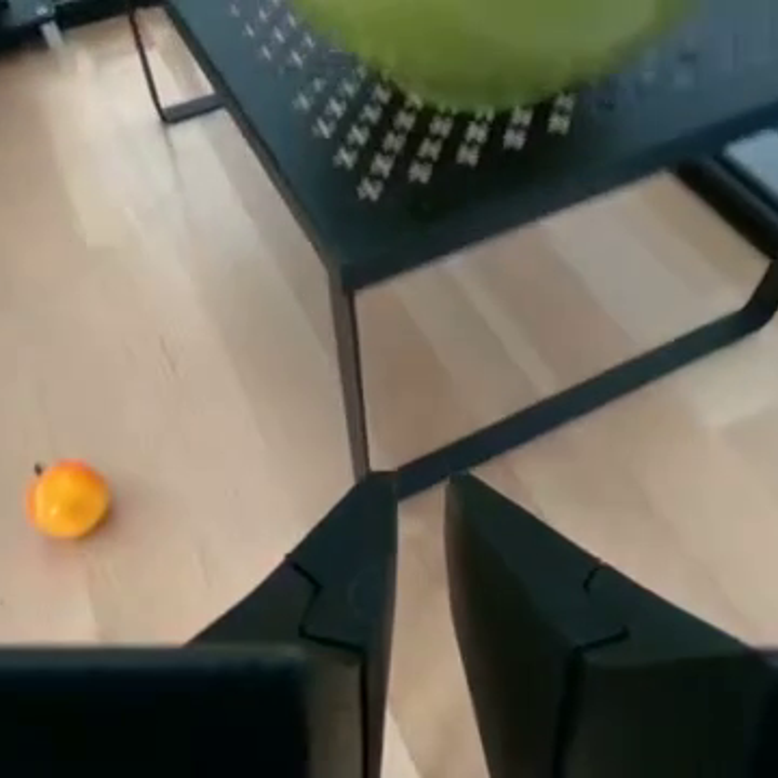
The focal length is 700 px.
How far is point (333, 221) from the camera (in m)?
0.192
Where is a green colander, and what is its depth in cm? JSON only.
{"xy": [476, 55], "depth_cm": 17.1}
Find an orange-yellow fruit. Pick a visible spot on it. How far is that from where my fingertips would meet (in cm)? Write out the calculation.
Where the fingertips would meet: at (427, 505), depth ≈ 10.9 cm
Orange-yellow fruit: at (68, 495), depth ≈ 28.9 cm
Forward = object depth - fingertip depth = 28.9 - 10.9 = 18.0 cm
Right of the fingertips ≈ -13.1 cm
Down from the fingertips ≈ 2.7 cm
Distance = √(forward² + right² + down²) = √(18.0² + (-13.1)² + 2.7²) = 22.4 cm
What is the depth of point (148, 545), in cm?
30.3
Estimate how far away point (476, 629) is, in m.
0.087
